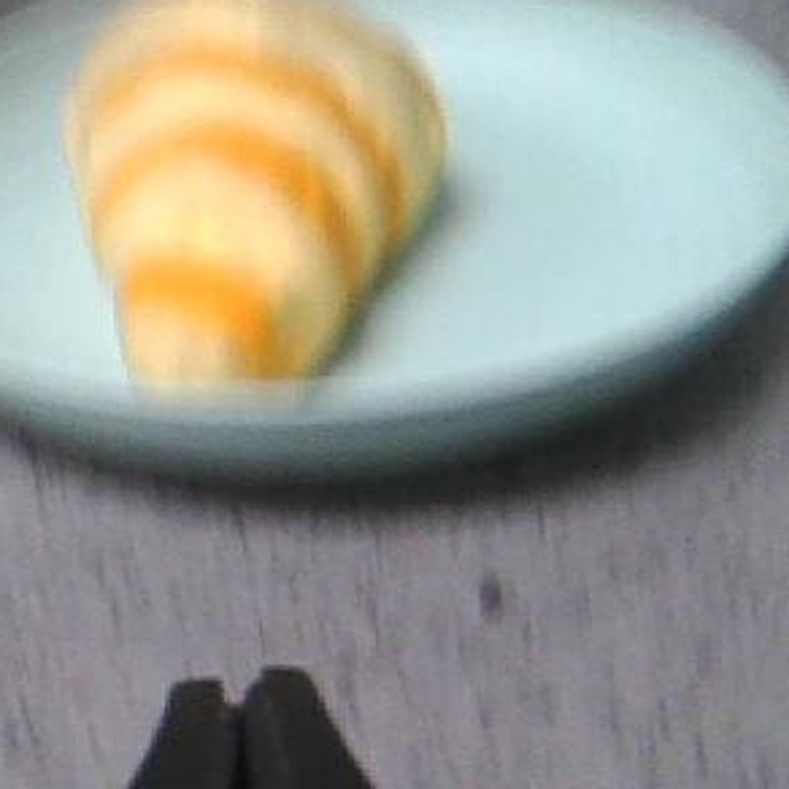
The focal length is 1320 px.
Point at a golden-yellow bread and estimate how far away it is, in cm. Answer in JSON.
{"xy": [247, 160], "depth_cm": 24.4}
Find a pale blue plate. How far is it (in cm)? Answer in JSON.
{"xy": [598, 201], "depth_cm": 29.8}
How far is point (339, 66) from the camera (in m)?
0.267
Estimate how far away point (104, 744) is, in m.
0.185
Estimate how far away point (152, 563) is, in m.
0.215
